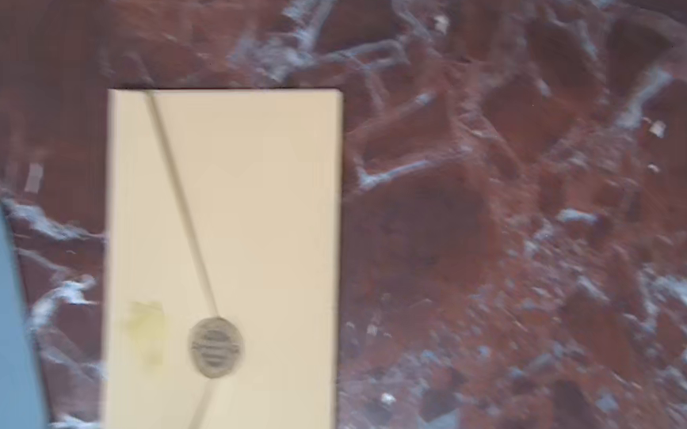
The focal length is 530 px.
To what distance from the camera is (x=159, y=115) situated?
0.263m

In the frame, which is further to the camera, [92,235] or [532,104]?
[92,235]

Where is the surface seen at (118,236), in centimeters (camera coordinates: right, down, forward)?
(-10.6, 0.8, 27.0)

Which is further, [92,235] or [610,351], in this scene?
[92,235]

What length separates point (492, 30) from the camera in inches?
8.97

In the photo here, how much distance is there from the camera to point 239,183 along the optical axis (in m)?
0.256

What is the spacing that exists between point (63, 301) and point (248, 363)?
0.315ft

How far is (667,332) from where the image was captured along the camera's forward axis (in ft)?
0.713

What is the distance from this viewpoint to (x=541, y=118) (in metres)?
0.225

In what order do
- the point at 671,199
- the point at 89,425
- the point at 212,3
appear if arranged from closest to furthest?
1. the point at 671,199
2. the point at 212,3
3. the point at 89,425

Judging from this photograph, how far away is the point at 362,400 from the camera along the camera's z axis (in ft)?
0.812

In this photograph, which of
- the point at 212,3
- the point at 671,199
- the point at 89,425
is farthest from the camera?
the point at 89,425

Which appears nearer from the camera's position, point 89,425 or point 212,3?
point 212,3

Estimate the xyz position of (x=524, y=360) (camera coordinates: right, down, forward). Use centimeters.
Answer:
(7.9, 5.8, 23.1)

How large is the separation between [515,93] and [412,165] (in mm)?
55

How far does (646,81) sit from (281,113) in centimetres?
16.3

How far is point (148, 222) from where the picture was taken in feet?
0.875

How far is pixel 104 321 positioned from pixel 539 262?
0.205m

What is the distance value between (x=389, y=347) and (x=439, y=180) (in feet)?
0.239

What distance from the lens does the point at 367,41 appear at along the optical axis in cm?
24.1

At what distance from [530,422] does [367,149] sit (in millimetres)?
131

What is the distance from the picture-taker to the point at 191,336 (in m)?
0.264

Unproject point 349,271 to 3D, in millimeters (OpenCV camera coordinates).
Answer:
(4, 23, 247)
